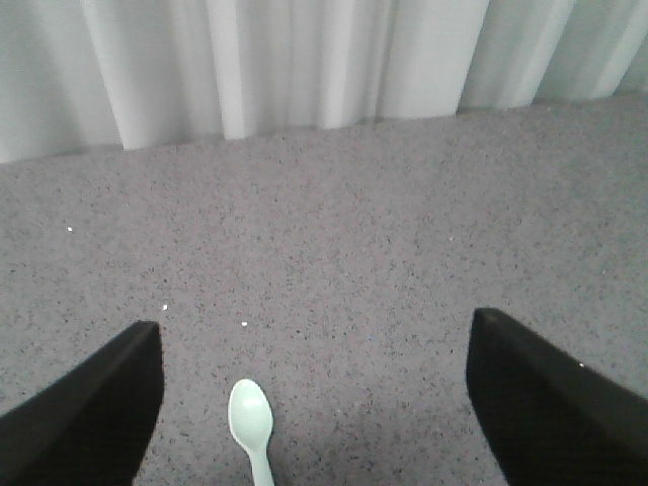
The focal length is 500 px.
Does the TCP fall short of the spoon after 300 mm along its heading? Return a boolean.
Answer:
false
You're looking through the wrist camera. How would you move to aim straight at the spoon?
Answer:
47 mm left and 210 mm down
